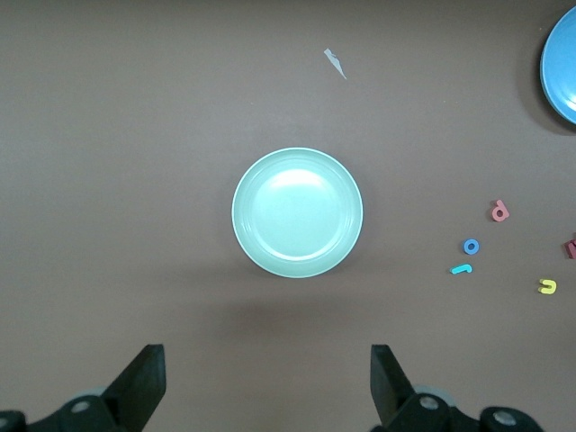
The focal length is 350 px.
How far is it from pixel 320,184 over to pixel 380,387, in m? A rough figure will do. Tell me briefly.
About 0.43 m.

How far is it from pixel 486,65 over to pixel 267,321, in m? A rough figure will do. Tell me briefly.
About 0.53 m.

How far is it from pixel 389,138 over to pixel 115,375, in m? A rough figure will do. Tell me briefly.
About 0.58 m.

